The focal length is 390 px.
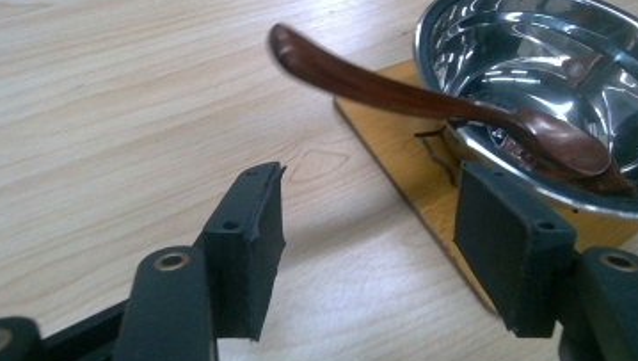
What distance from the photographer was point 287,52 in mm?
92

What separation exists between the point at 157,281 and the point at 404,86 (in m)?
0.080

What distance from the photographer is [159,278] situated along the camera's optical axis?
0.065 metres

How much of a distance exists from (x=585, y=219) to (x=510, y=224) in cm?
12.9

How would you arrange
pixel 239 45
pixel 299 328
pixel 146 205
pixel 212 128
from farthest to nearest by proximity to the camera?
pixel 239 45 > pixel 212 128 > pixel 146 205 > pixel 299 328

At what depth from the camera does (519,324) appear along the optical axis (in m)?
0.076

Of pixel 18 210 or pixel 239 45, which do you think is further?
pixel 239 45

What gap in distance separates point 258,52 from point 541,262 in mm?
189

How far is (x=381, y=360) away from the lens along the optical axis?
0.141m

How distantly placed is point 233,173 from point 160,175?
0.032m

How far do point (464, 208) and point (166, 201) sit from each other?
124mm

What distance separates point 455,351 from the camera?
0.144 meters

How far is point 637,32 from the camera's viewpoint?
17.9cm

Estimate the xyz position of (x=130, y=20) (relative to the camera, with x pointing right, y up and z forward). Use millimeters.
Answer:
(-110, 93, 225)

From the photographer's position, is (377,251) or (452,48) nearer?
(377,251)

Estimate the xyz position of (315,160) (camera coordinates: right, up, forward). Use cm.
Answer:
(-0.2, 0.9, 18.4)

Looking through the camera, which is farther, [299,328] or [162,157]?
[162,157]

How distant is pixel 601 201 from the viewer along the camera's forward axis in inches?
4.83

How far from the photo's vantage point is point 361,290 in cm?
15.3

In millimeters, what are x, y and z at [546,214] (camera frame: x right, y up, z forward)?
(45, -7, 74)

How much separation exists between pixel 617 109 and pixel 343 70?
16.3 centimetres

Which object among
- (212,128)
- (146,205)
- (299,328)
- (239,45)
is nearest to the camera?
(299,328)

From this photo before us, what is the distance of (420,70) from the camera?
0.150 metres
